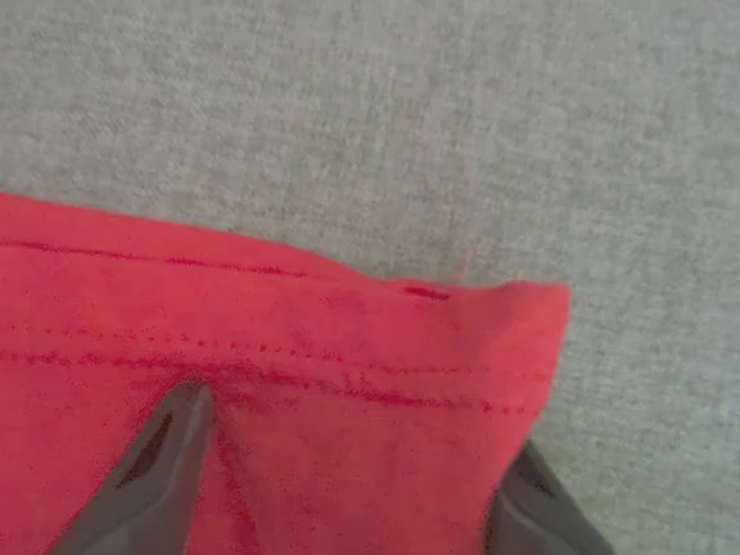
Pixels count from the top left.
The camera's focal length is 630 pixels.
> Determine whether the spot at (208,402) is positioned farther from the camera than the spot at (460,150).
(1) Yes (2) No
(2) No
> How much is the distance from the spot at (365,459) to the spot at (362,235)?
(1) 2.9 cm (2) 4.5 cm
(2) 4.5 cm
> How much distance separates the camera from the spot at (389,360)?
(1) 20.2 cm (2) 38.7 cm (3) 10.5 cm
(3) 10.5 cm
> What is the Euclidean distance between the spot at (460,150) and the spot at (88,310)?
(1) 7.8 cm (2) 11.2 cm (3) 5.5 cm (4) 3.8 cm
(1) 7.8 cm
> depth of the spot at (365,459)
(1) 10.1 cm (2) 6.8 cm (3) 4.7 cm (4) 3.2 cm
(1) 10.1 cm
